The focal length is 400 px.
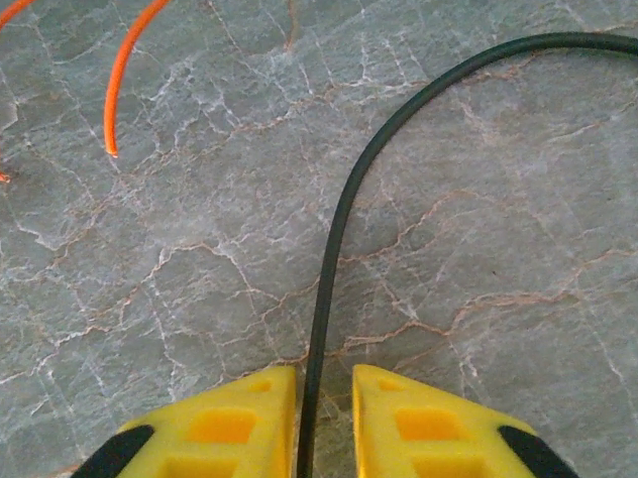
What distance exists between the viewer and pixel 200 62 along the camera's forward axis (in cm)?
10.1

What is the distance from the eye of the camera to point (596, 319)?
0.089 m

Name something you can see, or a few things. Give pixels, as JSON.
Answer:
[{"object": "loose black cable", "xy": [337, 229]}]

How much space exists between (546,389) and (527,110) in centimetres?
6.5

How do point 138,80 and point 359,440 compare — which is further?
point 138,80

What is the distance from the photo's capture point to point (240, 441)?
0.073 m

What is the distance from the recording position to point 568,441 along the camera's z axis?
0.292ft

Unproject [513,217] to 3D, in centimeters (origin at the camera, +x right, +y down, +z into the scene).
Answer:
(4.6, -0.5, 9.1)

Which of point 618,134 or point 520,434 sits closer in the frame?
point 520,434

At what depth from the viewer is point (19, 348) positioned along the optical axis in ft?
0.347

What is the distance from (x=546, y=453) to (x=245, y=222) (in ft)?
0.248

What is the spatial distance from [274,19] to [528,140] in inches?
2.73

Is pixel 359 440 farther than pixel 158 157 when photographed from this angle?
No

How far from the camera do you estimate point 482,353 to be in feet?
0.301

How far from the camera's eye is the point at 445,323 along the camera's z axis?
93 millimetres

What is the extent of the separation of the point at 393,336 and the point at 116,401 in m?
0.073

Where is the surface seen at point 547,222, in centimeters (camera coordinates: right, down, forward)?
(5.3, -0.4, 9.1)

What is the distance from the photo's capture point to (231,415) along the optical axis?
72mm
